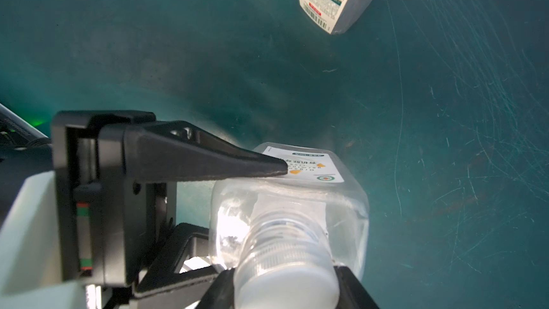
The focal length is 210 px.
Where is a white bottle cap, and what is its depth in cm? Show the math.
Position in the image: (286, 285)
Opposite edges: (234, 280), (335, 275)
Size in pixels = √((335 − 234)² + (280 − 275)²) = 101 px
Actual size ≈ 3.8 cm
Depth = focal length × actual size / size in pixels = 210 × 3.8 / 101 = 7.9 cm
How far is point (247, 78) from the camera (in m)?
0.228
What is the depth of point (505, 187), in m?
0.224
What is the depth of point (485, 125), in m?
0.212
